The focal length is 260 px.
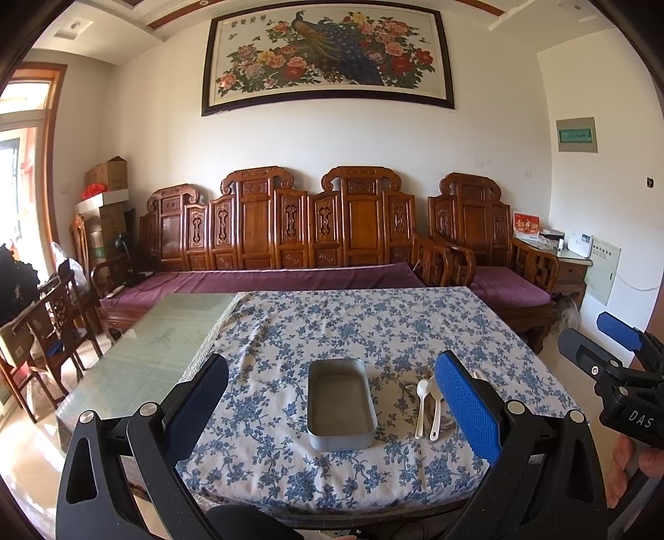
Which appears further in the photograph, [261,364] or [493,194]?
[493,194]

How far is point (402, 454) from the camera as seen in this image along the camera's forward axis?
0.37 meters

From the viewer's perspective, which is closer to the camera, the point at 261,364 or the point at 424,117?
the point at 261,364

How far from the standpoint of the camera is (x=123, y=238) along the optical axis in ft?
4.54

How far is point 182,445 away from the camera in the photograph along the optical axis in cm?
6.6

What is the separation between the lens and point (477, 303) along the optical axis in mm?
874

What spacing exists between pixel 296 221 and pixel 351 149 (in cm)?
60.9

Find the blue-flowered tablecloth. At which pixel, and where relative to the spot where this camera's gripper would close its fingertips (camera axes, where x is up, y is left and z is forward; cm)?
(373, 327), offset (-10.4, -12.9, 63.6)

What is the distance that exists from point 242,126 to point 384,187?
1.07 meters

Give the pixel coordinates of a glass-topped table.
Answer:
[157,344]

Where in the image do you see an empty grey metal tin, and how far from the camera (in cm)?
[340, 405], 48.8 cm

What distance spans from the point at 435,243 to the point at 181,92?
2.13m

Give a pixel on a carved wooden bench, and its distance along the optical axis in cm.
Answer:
(282,232), 162.0 cm

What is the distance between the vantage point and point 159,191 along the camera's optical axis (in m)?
1.56

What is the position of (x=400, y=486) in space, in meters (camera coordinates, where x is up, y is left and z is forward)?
(-0.330, -0.112, 0.306)

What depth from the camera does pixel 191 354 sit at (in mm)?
637

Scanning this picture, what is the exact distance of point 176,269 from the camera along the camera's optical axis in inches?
65.54

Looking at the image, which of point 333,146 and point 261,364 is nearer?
point 261,364

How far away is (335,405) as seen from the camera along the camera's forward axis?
0.49m

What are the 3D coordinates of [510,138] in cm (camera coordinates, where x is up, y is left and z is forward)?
(112.4, -139.7, 138.8)

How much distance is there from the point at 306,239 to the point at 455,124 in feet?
4.45
